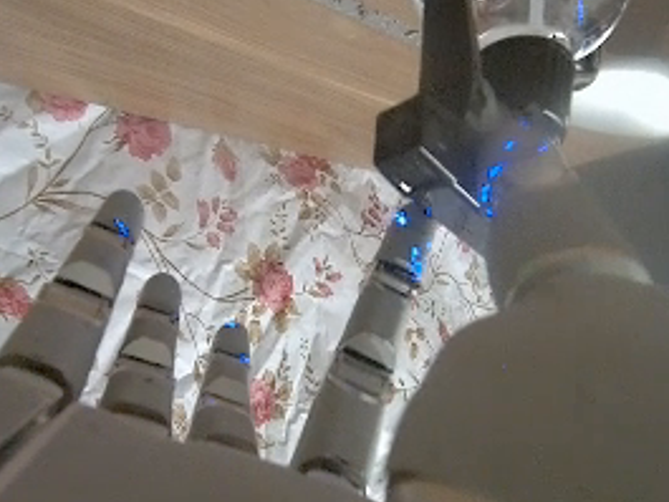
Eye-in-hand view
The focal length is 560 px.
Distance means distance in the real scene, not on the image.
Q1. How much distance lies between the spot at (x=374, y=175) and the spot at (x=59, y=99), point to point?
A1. 17.4 inches

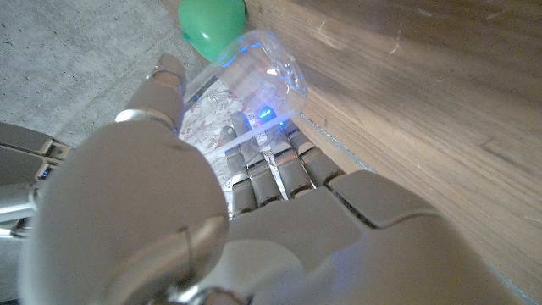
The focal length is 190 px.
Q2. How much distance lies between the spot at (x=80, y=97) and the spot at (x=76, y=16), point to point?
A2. 9.5 inches

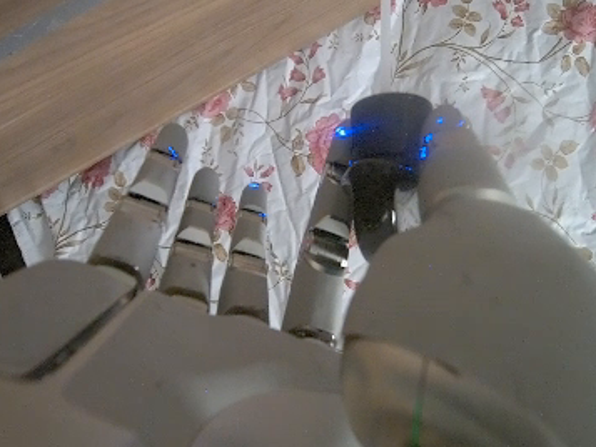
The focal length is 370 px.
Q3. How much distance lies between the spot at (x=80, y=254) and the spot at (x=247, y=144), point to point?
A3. 11.7 inches

